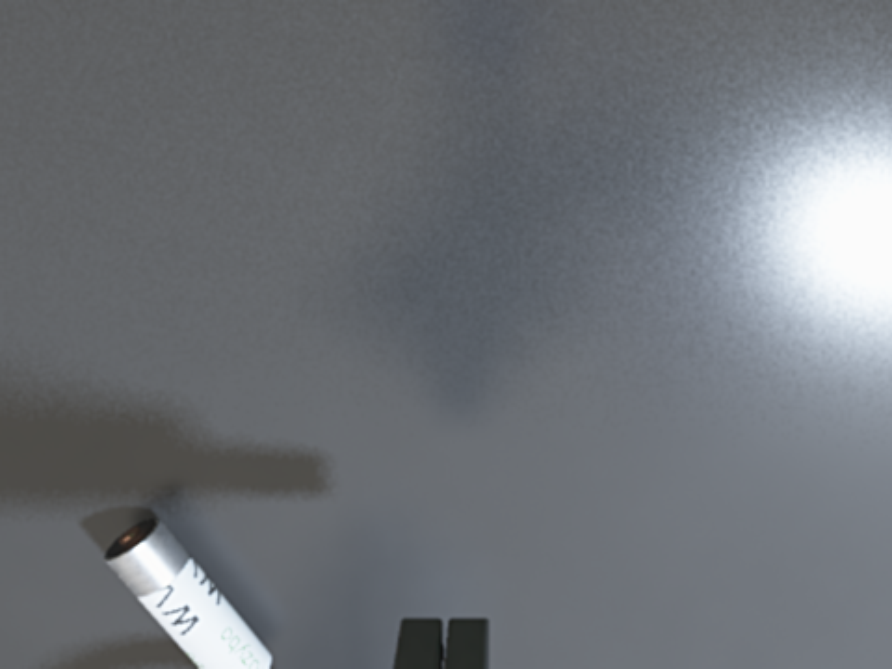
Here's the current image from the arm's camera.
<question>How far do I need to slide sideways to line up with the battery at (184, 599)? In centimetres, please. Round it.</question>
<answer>My estimate is 7 cm left.</answer>
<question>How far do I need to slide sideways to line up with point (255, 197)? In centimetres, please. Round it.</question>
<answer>My estimate is 4 cm left.</answer>
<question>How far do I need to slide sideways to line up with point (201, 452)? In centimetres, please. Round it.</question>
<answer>My estimate is 6 cm left.</answer>
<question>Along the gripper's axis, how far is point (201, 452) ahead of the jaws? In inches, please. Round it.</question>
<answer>It's 2 in.</answer>
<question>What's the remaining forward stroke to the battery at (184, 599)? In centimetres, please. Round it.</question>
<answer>I'd say 3 cm.</answer>
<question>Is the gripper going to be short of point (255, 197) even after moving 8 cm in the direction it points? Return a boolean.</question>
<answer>false</answer>
